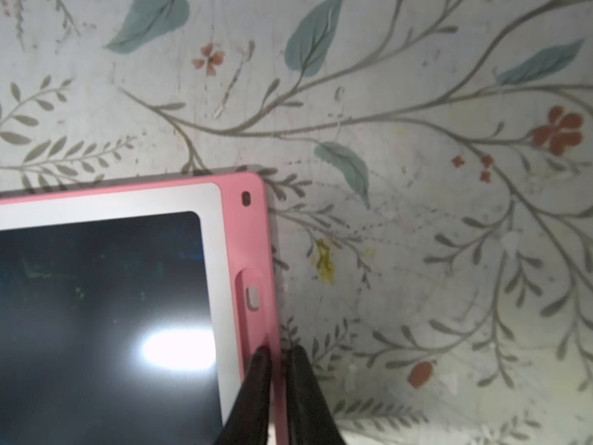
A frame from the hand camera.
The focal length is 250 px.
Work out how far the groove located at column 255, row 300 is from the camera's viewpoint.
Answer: 93mm.
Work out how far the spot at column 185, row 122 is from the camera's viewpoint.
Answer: 89mm.
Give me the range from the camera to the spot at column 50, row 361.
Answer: 93mm.
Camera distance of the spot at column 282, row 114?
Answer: 89mm.
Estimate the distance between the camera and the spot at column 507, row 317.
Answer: 95mm.
